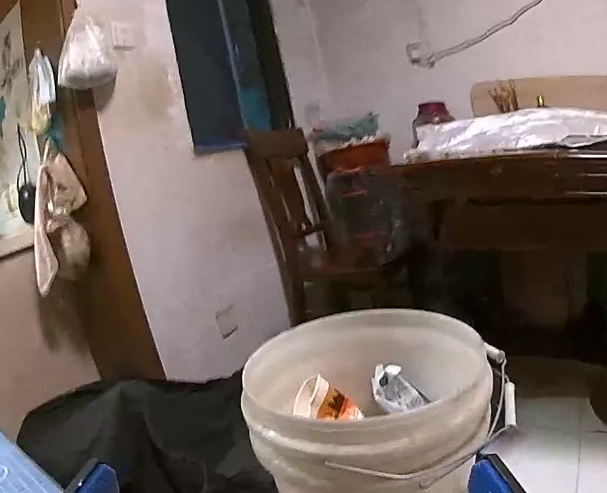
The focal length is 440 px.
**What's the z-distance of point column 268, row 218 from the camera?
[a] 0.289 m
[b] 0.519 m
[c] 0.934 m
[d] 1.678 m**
[d] 1.678 m

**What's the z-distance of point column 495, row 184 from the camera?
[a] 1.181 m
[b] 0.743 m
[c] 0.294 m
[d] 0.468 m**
[b] 0.743 m

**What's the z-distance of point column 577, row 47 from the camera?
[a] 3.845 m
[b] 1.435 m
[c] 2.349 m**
[b] 1.435 m

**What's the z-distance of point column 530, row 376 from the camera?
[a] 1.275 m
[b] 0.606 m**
[a] 1.275 m

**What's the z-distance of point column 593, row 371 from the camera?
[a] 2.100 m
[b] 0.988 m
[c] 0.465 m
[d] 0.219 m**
[b] 0.988 m

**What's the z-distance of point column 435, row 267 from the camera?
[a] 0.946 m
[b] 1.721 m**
[b] 1.721 m

